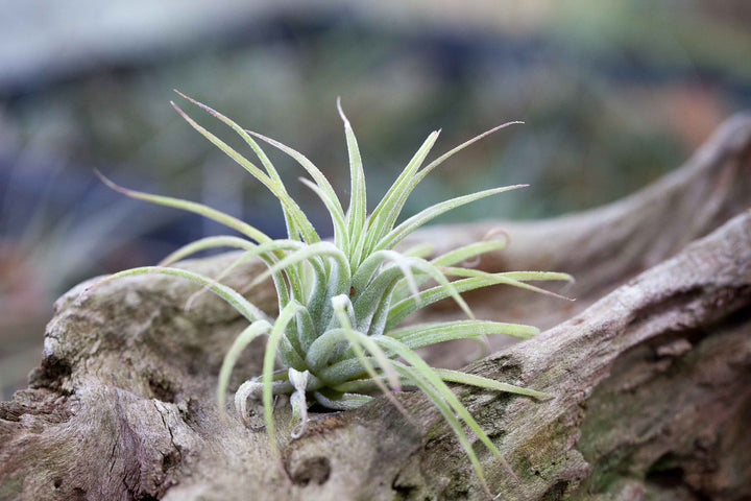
Depth estimate for the rosette of leaves near (349, 293), please. [cm]
=> 15.1
What's the z-distance of the green leaf near (190, 208) from the camera in cm?
=> 13.0
Tell me how far it is between the rosette of leaves near (349, 293) and the green leaf near (190, 208). [cm]
=> 4.0
Any idea how far the spot at pixel (708, 305) is from the spot at pixel (200, 311) in cm?
=> 13.6
How far is the spot at pixel (215, 315) from where the picture was taken in cm?
=> 19.0
What's the range from the camera to the spot at pixel (121, 313) in cm?
=> 17.3
